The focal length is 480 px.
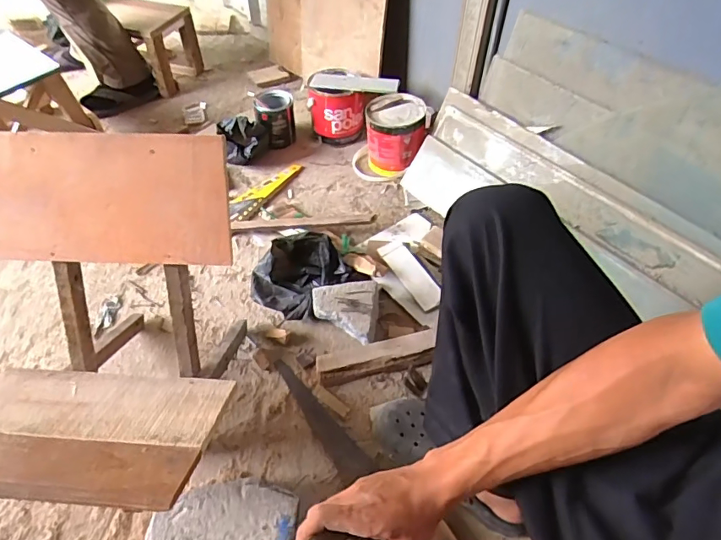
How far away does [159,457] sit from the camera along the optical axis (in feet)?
1.828

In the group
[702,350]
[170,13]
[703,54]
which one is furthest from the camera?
[170,13]

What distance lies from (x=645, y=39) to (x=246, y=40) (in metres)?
1.379

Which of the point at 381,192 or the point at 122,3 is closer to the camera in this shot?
the point at 381,192

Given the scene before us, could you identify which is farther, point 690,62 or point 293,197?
point 293,197

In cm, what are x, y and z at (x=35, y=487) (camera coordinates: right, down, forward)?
(-34.7, 23.2, 50.9)

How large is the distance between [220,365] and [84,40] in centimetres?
112.3

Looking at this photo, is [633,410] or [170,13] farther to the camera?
[170,13]

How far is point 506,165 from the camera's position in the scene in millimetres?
1070

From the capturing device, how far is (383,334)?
935mm

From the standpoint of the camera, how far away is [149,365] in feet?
2.926

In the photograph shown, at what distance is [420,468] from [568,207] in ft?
2.330

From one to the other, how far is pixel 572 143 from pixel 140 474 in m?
0.963

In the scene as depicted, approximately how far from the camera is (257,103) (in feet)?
3.982

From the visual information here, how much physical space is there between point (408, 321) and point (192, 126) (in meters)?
0.922

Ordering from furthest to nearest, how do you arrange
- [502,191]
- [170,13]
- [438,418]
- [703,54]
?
[170,13]
[703,54]
[438,418]
[502,191]

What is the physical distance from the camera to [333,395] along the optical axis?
33.60 inches

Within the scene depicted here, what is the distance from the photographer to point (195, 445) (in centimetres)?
57.9

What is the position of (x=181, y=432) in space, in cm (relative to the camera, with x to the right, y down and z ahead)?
(-22.3, 20.3, 59.7)

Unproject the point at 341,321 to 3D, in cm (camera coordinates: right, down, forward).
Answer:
(-3.5, 9.5, 88.9)

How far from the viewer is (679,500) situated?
15.52 inches

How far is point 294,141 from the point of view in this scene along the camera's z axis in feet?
4.255

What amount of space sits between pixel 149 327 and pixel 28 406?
317 mm
